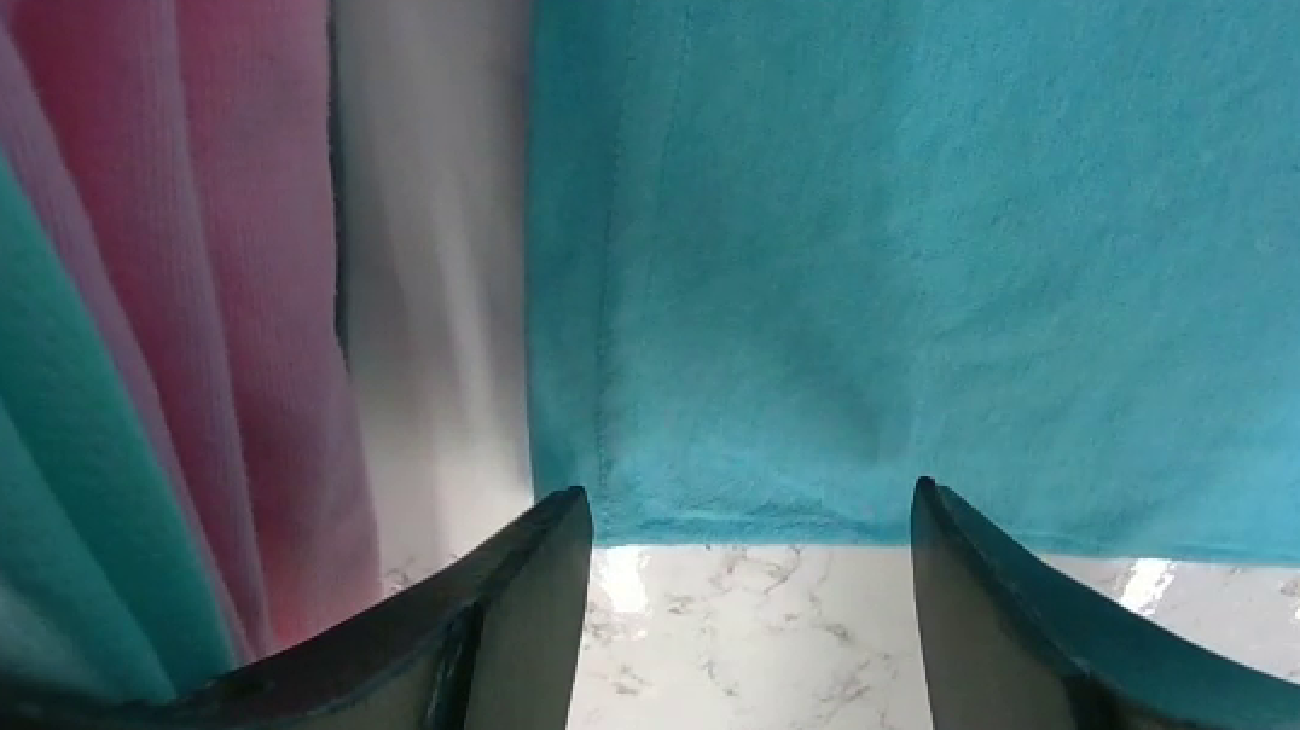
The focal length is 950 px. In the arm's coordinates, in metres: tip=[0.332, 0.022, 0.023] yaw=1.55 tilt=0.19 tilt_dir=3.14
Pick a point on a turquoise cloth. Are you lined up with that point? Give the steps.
Turquoise cloth: at (1045, 160)
Going straight down, the gripper lands at: (745, 453)
Offset right in the picture ≈ 0.040 m
Offset up in the picture ≈ 0.054 m
Picture right, in the arm's axes = (cos(yaw), sin(yaw)) = (cos(1.55), sin(1.55)) = (0.021, 1.000)
Picture up, in the arm's axes = (-sin(yaw), cos(yaw)) = (-1.000, 0.021)
Move = offset right · picture right + offset up · picture up = 0.040 · (0.021, 1.000) + 0.054 · (-1.000, 0.021) = (-0.053, 0.041) m
Target = tip + move = (0.332, 0.022) + (-0.053, 0.041) = (0.279, 0.063) m
Length of the move = √((-0.053)² + 0.041²) = 0.067 m
Lined up (within 0.02 m)? 0.067 ≥ 0.02, so no
